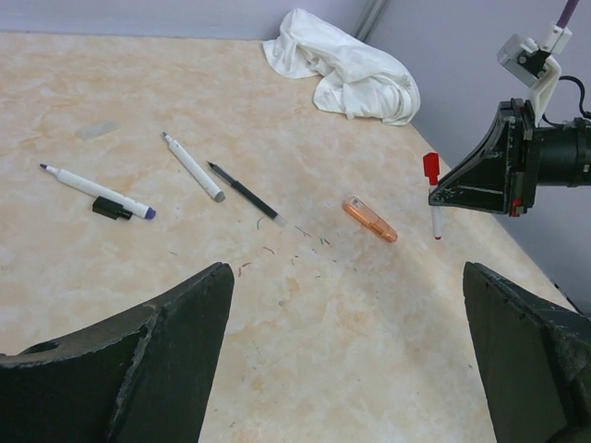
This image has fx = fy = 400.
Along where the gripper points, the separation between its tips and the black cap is 17 centimetres.
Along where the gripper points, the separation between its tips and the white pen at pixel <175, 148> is 28 centimetres.
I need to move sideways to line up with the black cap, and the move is 23 centimetres left.
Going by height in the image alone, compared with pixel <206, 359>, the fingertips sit higher.
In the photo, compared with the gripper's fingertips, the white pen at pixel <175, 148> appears higher.
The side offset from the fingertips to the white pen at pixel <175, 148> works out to 20 centimetres left.
